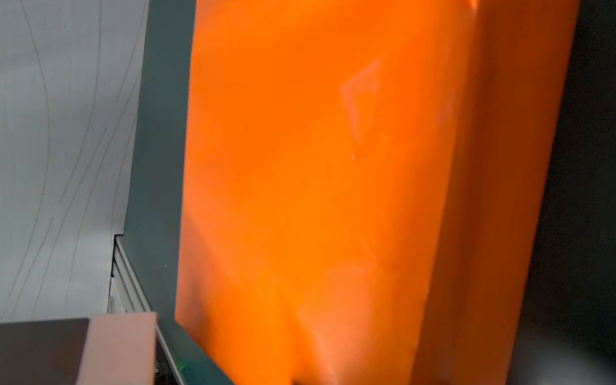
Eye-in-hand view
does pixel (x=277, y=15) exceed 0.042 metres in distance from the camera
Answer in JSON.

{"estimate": true}

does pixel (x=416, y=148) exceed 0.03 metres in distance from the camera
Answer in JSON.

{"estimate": true}

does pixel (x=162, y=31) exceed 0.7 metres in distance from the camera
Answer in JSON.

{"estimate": false}

